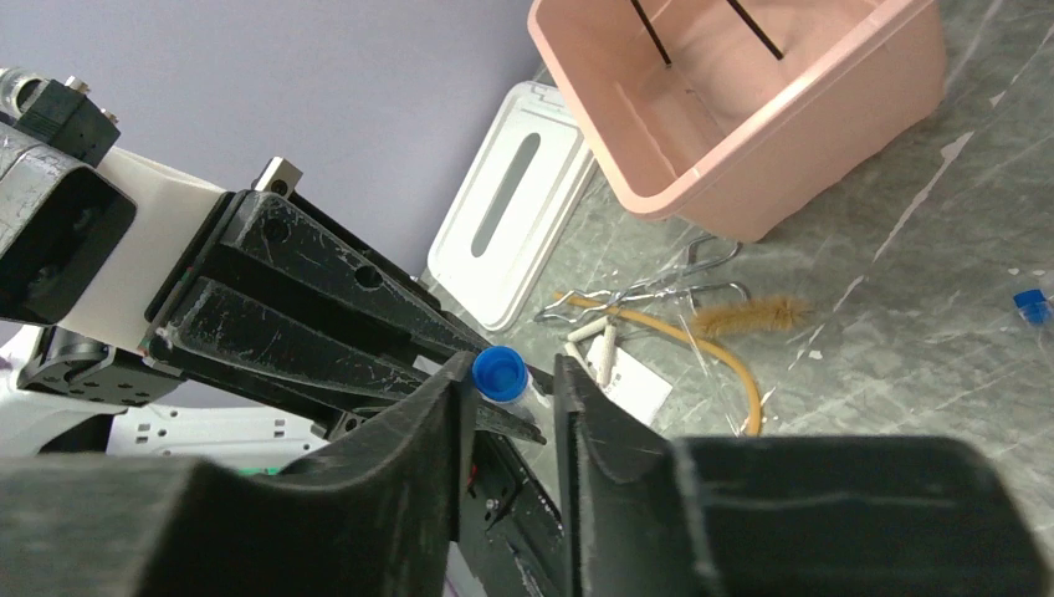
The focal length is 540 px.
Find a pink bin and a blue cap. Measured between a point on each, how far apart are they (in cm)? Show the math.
Pink bin: pixel (682, 142), depth ≈ 50.6 cm
Blue cap: pixel (499, 370), depth ≈ 13.1 cm
Offset in the image plane ≈ 21.9 cm
Depth offset = 50.6 - 13.1 = 37.5 cm
Distance = √(offset in the image plane² + depth offset²) = √(21.9² + 37.5²) = 43.4 cm
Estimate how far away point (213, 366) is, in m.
0.17
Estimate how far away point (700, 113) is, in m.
0.50
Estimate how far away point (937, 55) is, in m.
0.32
